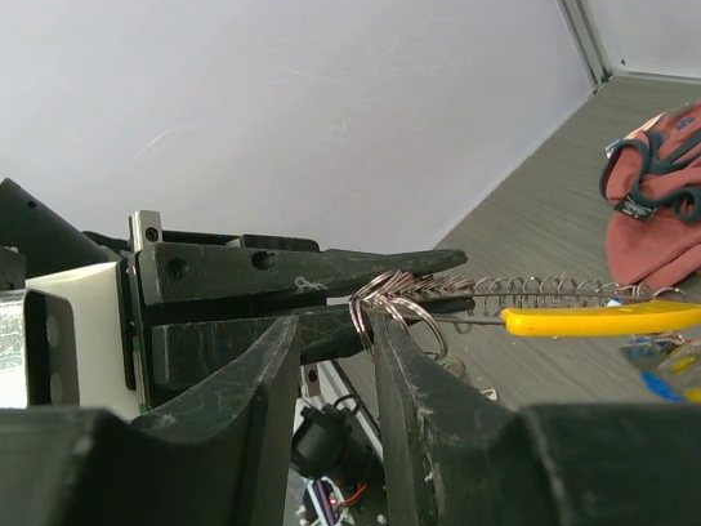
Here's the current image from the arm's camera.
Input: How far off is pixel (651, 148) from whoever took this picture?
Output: Maybe 642 millimeters.
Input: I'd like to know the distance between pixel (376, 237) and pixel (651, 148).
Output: ~446 millimeters
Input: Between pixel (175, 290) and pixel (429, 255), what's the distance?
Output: roughly 97 millimeters
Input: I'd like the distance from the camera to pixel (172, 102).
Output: Around 713 millimeters.
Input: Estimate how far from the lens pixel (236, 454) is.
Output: Its depth is about 62 millimeters.
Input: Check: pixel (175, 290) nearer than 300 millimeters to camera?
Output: yes
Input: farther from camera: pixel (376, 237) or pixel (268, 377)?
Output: My answer is pixel (376, 237).
